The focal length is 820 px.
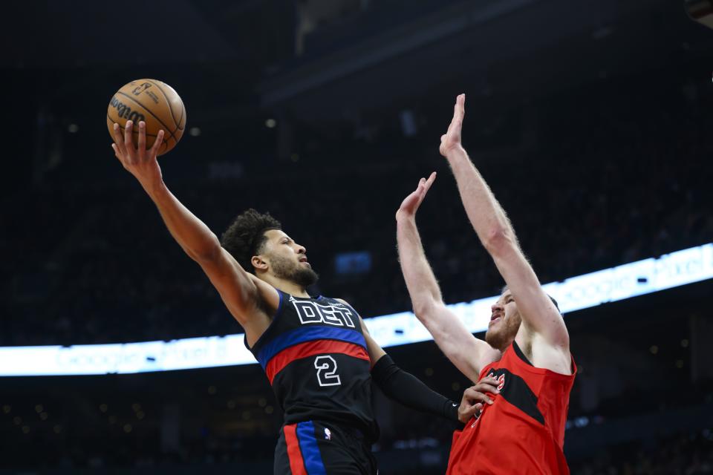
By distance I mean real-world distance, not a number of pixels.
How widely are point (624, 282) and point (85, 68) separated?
1973 cm

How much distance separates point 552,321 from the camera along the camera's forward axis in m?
3.65

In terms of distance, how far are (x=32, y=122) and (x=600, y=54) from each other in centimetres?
1981

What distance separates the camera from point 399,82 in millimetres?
23172

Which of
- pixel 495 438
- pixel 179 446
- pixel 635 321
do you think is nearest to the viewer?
pixel 495 438

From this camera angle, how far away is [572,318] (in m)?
17.7

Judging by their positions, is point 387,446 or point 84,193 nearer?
point 387,446

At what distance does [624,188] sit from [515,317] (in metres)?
17.0

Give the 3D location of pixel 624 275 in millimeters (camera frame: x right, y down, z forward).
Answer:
(5379, 766, 16516)

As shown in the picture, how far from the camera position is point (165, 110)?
145 inches

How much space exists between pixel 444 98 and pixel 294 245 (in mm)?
20186

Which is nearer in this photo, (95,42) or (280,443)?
(280,443)

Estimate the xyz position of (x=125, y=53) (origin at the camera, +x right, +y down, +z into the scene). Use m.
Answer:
(-7.38, -5.91, 26.38)

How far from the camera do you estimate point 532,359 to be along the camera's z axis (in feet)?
12.1

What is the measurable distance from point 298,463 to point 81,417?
25476mm

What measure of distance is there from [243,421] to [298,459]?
87.3 ft

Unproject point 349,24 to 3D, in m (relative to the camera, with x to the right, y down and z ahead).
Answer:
(-0.19, -5.81, 22.42)

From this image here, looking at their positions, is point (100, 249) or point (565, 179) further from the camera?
point (100, 249)

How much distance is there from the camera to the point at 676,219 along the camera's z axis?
17172 millimetres

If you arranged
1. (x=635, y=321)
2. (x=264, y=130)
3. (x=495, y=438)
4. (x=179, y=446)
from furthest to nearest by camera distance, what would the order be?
(x=264, y=130) > (x=179, y=446) > (x=635, y=321) > (x=495, y=438)

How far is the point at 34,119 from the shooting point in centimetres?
2978

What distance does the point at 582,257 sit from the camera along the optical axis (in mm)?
17656

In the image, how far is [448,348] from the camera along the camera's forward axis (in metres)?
4.46
